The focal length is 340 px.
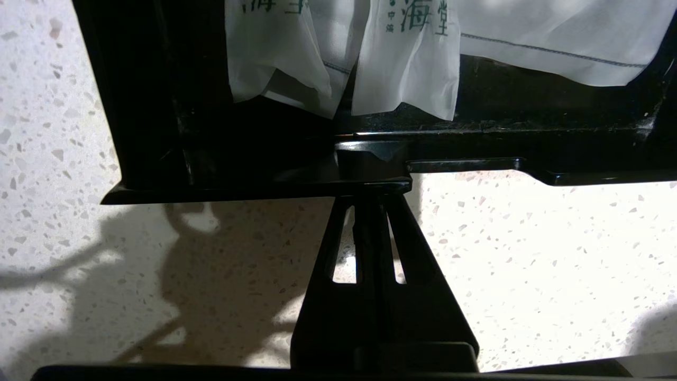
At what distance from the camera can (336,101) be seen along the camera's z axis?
0.13 m

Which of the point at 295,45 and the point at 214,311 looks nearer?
the point at 295,45

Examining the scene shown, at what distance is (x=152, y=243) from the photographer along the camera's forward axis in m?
0.16

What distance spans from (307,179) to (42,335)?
0.17m

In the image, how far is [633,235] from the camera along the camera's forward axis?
18.9 cm

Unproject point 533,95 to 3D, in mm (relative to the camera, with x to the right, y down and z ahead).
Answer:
(79, -41, 139)

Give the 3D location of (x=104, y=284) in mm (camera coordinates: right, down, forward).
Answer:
(-112, 42, 163)

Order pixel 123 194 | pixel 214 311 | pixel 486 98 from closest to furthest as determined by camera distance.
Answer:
pixel 123 194
pixel 486 98
pixel 214 311

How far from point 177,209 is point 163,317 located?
61 mm

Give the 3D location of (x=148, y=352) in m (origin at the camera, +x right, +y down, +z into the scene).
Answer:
(-0.100, 0.083, 0.181)

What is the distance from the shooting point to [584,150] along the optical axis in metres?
0.13

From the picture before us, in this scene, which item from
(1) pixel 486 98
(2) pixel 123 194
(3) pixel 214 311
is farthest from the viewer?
(3) pixel 214 311

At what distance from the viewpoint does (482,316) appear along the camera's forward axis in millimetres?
197

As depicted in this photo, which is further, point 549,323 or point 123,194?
point 549,323

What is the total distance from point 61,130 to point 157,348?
0.384 ft

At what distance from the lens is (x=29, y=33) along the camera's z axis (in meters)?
0.12

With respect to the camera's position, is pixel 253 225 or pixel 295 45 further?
pixel 253 225

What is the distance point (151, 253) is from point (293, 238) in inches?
2.63

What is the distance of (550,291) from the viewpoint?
0.641 ft

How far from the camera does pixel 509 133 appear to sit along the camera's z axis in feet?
0.47

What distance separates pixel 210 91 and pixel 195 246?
0.241 ft

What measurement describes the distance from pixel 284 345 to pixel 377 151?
0.12 meters

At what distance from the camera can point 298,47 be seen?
107 mm
